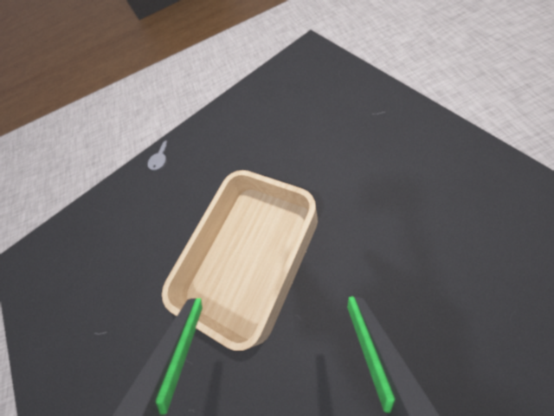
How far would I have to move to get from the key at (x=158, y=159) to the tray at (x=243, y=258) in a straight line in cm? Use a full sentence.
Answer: The key at (x=158, y=159) and the tray at (x=243, y=258) sit about 16cm from each other.
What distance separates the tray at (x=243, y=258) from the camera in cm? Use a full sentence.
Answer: In camera coordinates, the tray at (x=243, y=258) has a depth of 22cm.
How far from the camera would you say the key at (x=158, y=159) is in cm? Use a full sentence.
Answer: Relative to the camera, the key at (x=158, y=159) sits at a depth of 29cm.
